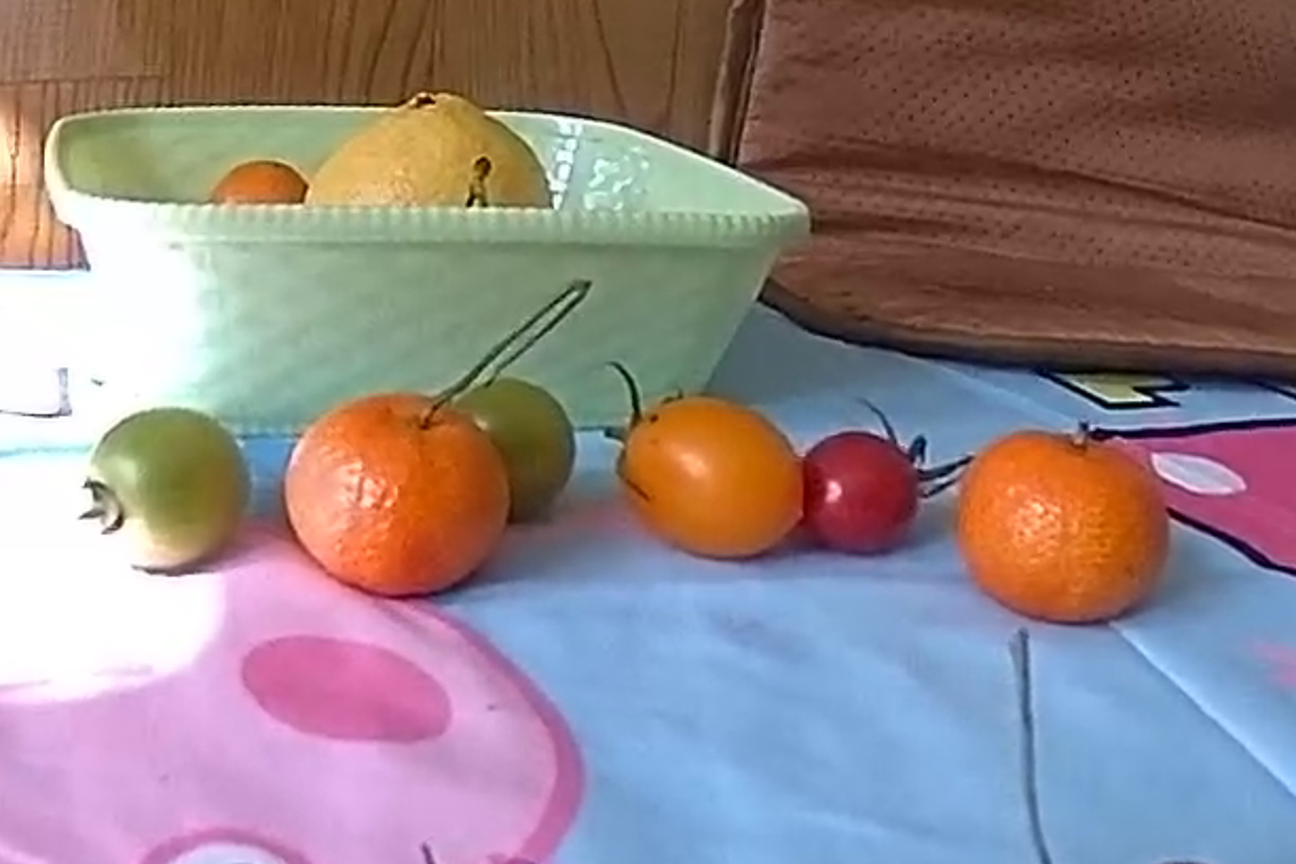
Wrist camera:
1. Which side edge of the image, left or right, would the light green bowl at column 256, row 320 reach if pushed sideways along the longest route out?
right
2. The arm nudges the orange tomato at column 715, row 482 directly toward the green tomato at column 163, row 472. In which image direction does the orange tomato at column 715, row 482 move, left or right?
left
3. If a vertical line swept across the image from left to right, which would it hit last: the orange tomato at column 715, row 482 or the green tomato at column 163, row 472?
the orange tomato
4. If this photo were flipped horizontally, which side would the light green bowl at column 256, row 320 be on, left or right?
right
